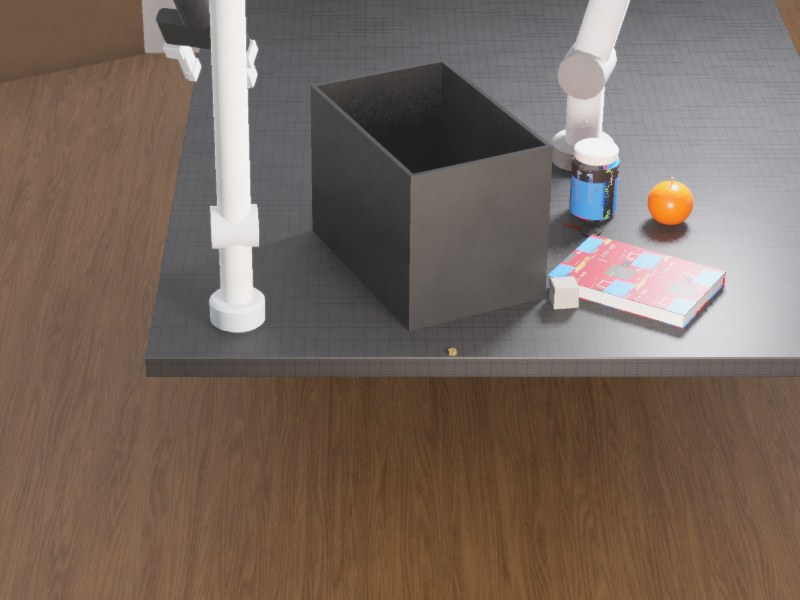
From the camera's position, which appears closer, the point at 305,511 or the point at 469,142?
the point at 469,142

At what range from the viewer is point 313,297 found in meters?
2.699

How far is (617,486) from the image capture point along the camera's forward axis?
11.418 feet

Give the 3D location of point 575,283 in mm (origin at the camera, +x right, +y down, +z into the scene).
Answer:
(228, -21, 2674)

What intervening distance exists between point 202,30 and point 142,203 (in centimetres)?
172.7

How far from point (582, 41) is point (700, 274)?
0.422m

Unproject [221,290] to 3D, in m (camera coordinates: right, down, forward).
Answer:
(-0.226, -0.012, 2.615)

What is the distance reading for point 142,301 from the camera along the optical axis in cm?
400.2

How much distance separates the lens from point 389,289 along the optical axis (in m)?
2.655

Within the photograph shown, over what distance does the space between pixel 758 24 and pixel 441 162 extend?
0.878m

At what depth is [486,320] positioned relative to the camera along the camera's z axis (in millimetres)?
2652

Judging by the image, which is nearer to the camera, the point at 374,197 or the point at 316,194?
the point at 374,197

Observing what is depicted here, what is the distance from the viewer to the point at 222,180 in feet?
8.271

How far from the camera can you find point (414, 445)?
358.1cm

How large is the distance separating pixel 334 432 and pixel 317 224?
2.780 feet

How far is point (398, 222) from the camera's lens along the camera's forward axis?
2.581 m

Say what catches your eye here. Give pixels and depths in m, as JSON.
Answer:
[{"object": "book", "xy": [640, 280], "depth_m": 2.705}]

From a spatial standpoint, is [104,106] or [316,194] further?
[104,106]
